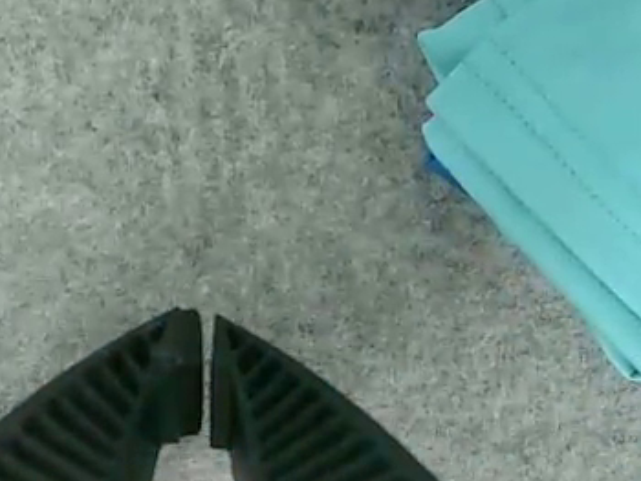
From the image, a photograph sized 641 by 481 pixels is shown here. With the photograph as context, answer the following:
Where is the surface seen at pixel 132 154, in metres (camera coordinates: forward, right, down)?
(0.221, -0.051, -0.023)

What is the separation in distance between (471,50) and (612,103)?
0.03 metres

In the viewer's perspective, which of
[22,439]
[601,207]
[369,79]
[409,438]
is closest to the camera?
[22,439]

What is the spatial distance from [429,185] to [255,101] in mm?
54

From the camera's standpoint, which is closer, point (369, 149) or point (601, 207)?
point (601, 207)

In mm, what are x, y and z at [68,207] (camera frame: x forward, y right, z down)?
(225, -70, -9)

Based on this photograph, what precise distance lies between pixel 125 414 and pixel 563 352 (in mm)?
178

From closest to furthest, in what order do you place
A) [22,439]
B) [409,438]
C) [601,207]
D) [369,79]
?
[22,439]
[601,207]
[369,79]
[409,438]

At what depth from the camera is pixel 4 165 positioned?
0.719 ft

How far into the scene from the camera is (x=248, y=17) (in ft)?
0.69

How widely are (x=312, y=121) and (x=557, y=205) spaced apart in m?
0.07

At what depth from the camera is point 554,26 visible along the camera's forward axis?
16.7cm

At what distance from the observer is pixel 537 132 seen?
0.570ft

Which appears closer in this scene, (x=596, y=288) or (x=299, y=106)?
(x=596, y=288)

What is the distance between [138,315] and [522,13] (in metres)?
0.14

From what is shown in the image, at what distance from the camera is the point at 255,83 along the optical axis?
0.22m

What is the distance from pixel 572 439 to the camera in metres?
0.27

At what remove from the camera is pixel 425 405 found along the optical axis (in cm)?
25.7

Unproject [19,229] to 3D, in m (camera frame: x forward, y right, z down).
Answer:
(0.226, -0.084, -0.003)

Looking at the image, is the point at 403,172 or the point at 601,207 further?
the point at 403,172

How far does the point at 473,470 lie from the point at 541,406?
0.03 metres

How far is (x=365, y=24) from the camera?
214mm

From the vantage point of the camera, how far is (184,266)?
0.23 metres
